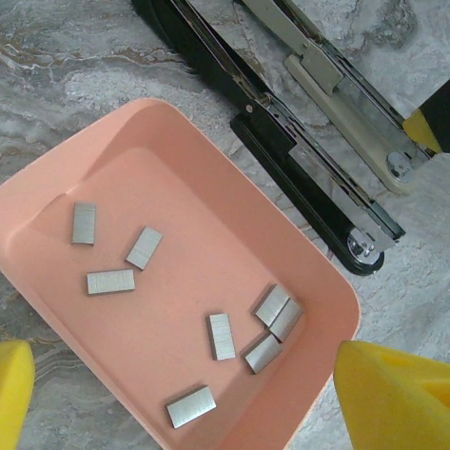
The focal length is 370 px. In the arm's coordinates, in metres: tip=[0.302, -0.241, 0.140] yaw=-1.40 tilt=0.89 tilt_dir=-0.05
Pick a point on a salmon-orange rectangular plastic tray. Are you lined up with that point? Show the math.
Salmon-orange rectangular plastic tray: at (141, 164)
Spot straight below the gripper: (124, 374)
Gap right in the picture ≈ 0.002 m
Gap up in the picture ≈ 0.131 m
Picture right, in the arm's axes = (cos(yaw), sin(yaw)) = (cos(-1.40), sin(-1.40)) = (0.170, -0.985)
Picture up, in the arm's axes = (-sin(yaw), cos(yaw)) = (0.985, 0.170)
Move = gap right · picture right + gap up · picture up = 0.002 · (0.170, -0.985) + 0.131 · (0.985, 0.170) = (0.129, 0.020) m
Target = tip + move = (0.302, -0.241) + (0.129, 0.020) = (0.431, -0.221) m
Length of the move = √(0.129² + 0.020²) = 0.131 m
Lined up (within 0.02 m)? 0.131 ≥ 0.02, so no
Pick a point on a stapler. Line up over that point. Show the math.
Stapler: at (346, 217)
Spot straight below the gripper: (124, 374)
Gap right in the picture ≈ 0.148 m
Gap up in the picture ≈ 0.104 m
Picture right, in the arm's axes = (cos(yaw), sin(yaw)) = (cos(-1.40), sin(-1.40)) = (0.170, -0.985)
Picture up, in the arm's axes = (-sin(yaw), cos(yaw)) = (0.985, 0.170)
Move = gap right · picture right + gap up · picture up = 0.148 · (0.170, -0.985) + 0.104 · (0.985, 0.170) = (0.128, -0.128) m
Target = tip + move = (0.302, -0.241) + (0.128, -0.128) = (0.430, -0.369) m
Length of the move = √(0.128² + (-0.128)²) = 0.181 m
Lined up before the move (within 0.02 m)? 0.181 ≥ 0.02, so no
